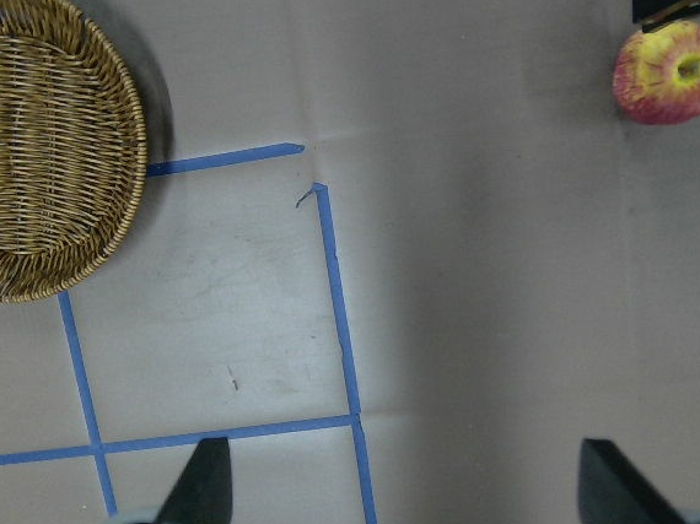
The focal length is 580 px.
- estimated depth of the spot at (x=413, y=114) (cm): 44.6
- the spot at (x=216, y=396) depth value (cm): 49.1
- distance from camera to the spot at (x=500, y=46) (cm): 43.4
- direct distance the spot at (x=413, y=114)–the spot at (x=591, y=270) (cm): 18.8
- depth reading for the spot at (x=575, y=412) (cm): 47.4
